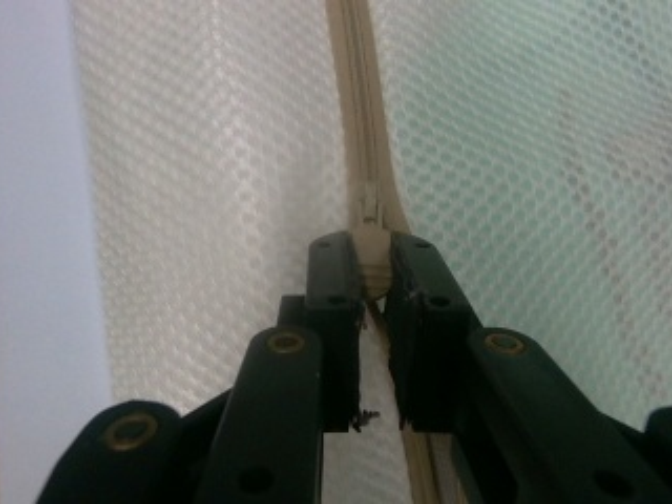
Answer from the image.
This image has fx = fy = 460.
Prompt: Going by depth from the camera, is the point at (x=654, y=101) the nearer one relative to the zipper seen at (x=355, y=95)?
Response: No

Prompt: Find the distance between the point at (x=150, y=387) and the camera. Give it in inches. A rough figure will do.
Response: About 5 in

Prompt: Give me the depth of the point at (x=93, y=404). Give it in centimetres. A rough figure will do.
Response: About 13 cm

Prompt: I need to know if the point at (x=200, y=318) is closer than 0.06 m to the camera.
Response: No

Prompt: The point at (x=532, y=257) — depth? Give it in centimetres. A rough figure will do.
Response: About 14 cm

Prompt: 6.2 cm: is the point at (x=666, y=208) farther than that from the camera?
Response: Yes

